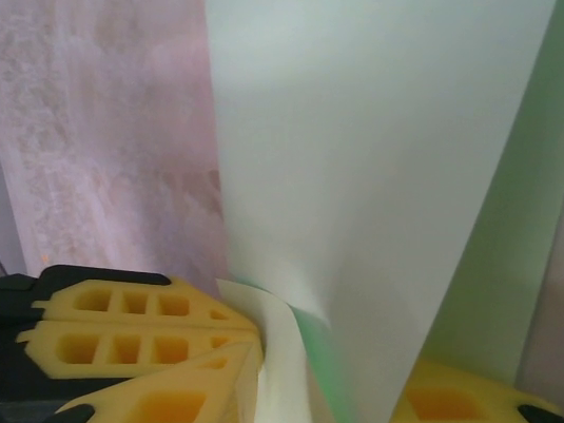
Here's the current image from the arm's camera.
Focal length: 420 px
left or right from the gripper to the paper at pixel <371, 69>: Right
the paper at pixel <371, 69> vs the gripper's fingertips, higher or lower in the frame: Higher
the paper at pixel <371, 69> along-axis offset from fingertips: 20 millimetres
